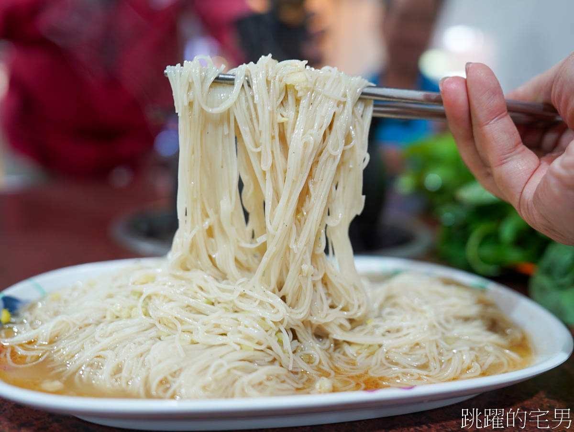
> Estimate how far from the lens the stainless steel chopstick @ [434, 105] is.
Approx. 27.3 cm.
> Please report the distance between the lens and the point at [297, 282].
Approx. 26.1 cm.
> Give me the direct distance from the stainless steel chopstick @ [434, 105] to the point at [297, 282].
Approx. 11.0 cm.
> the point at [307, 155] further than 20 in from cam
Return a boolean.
False
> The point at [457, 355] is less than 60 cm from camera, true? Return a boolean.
True
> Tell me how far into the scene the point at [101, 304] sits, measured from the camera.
Approx. 26.8 cm.
